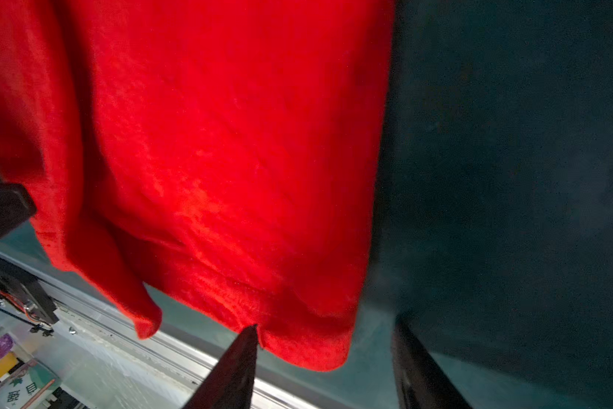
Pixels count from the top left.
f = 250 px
Prompt: Tool tip moves 2 inches along its heading. Still short of the red cloth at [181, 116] afterwards?
Response: No.

Prompt: What's the image-vertical offset of the red cloth from the gripper's line in the wrist camera? I need it in inches. Roughly is fine.
Response: 3 inches up.

Prompt: right of the claw: the red cloth?
Response: No.

